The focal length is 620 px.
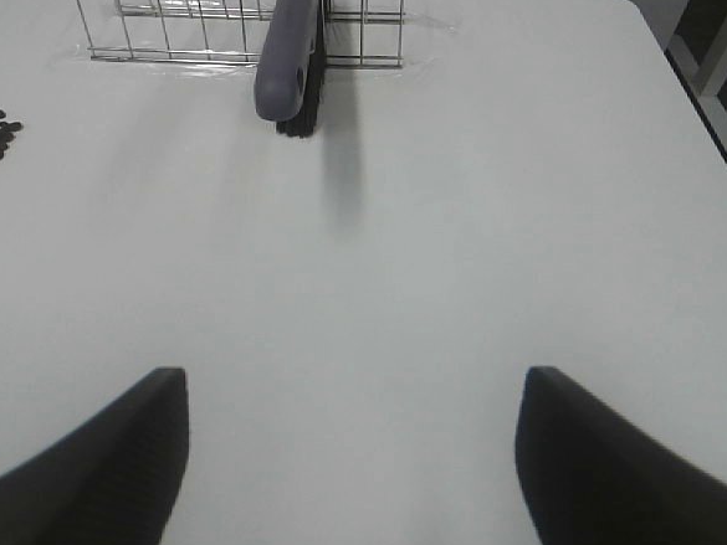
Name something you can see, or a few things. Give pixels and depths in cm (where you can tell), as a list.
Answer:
- brush (290,51): 37.5 cm
- wire rack (205,19)

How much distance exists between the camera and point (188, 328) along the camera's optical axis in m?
0.408

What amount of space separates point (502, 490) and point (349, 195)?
0.243m

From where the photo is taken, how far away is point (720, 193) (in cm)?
49.3

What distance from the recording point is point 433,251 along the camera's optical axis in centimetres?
45.2

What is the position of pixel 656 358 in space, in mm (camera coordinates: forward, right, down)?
(401, 185, 54)

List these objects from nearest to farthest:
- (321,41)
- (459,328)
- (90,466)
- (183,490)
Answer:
(90,466) < (183,490) < (459,328) < (321,41)

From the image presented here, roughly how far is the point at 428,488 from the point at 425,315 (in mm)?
114

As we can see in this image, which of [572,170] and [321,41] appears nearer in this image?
[572,170]

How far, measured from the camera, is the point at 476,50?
61.2 centimetres

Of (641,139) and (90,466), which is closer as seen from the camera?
(90,466)

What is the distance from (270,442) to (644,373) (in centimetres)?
23.3

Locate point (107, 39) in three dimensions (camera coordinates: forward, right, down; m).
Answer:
(0.614, -0.255, -0.233)

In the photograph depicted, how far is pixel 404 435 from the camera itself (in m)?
0.366

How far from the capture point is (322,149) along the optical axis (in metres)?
0.519

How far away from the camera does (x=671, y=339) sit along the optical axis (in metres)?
0.409

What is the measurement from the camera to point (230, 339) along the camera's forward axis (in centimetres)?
40.4

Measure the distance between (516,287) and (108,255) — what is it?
0.950ft
